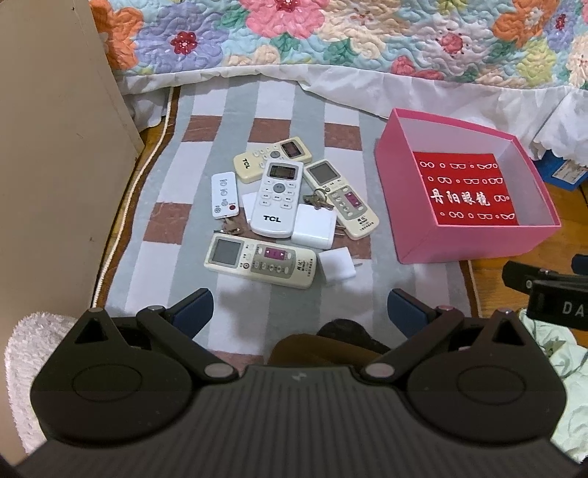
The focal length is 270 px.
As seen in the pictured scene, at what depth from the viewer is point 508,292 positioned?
355 mm

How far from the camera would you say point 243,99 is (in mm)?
493

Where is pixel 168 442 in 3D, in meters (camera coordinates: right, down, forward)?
(-0.024, 0.041, 0.036)

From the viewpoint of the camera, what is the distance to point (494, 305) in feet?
1.103

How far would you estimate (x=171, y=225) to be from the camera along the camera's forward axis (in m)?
0.386

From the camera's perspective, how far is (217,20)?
366 millimetres

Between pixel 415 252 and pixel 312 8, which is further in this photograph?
pixel 312 8

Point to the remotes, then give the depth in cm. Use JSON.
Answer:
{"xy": [279, 199], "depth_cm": 36.5}

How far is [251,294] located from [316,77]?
399 millimetres

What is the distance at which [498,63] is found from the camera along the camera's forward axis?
12.93 inches

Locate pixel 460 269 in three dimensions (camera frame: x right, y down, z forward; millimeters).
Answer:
(245, 64, 360)

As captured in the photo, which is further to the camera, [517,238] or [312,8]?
[312,8]

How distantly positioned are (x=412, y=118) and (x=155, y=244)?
1.411 ft

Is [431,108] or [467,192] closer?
[467,192]

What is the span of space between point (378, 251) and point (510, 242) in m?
0.208

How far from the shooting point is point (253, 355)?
1.010 feet

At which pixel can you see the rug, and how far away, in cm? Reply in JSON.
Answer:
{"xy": [294, 103], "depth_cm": 50.2}

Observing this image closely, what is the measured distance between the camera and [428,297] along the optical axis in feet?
1.127

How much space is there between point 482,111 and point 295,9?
0.421 metres
